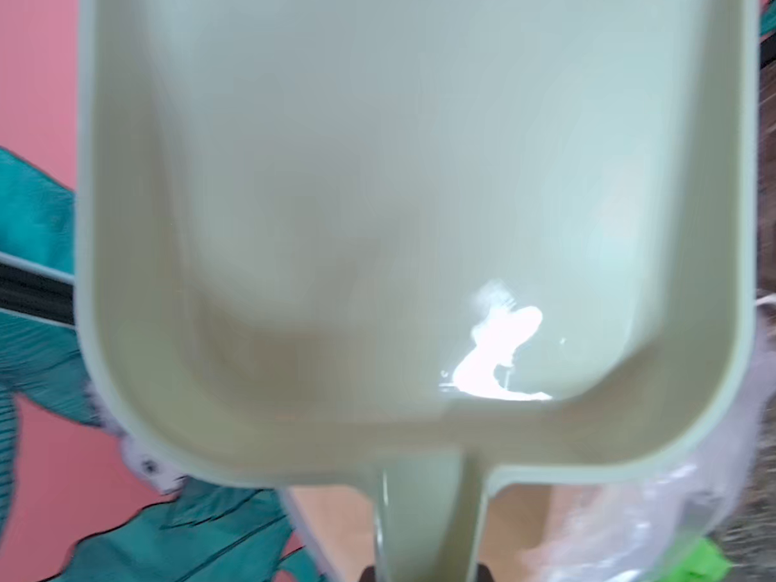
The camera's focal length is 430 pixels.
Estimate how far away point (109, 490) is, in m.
0.41
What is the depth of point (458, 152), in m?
0.10
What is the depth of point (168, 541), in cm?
43.4
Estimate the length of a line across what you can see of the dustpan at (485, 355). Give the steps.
Physical size ≈ 11.4 cm
Endpoints: (83, 355), (750, 355)
Size in the image = 750 - 83 = 667 px
